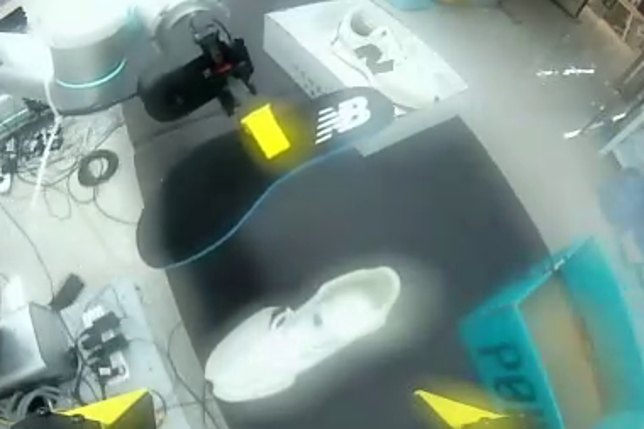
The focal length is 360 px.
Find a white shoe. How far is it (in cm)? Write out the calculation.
Position in the image: (277, 343)
Opposite edges: (214, 387), (394, 271)
Size in pixels = √((394 − 214)² + (387 − 271)²) = 214 px
Physical size ≈ 27.8 cm
Depth = focal length × physical size ÷ size in pixels = 360 × 27.8 ÷ 214 = 46.8 cm
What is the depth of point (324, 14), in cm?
69.0
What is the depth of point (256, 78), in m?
0.688
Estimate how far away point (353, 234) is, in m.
0.589
